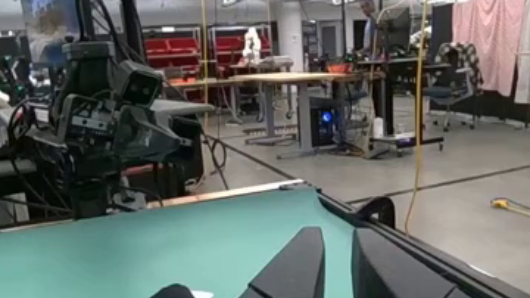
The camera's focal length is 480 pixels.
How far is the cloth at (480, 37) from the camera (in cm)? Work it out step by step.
Actual size ≈ 73.3 cm
Endpoints: (453, 34), (519, 42)
Size in the image = √((519 - 453)² + (42 - 34)²) = 66 px
Depth = focal length × actual size / size in the image = 480 × 73.3 / 66 = 533.1 cm
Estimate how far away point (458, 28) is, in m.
5.312
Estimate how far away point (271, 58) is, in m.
5.312
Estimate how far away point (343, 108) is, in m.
4.846
